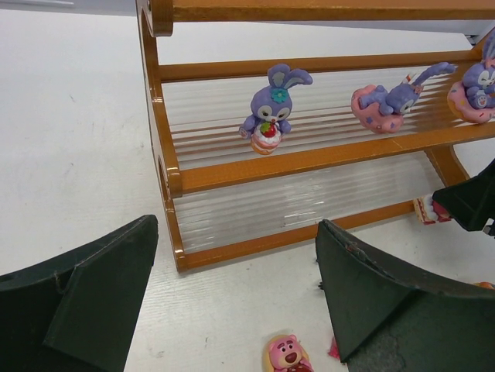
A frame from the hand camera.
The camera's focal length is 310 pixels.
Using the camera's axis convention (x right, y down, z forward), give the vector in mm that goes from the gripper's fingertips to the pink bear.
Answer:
50, 162, 183
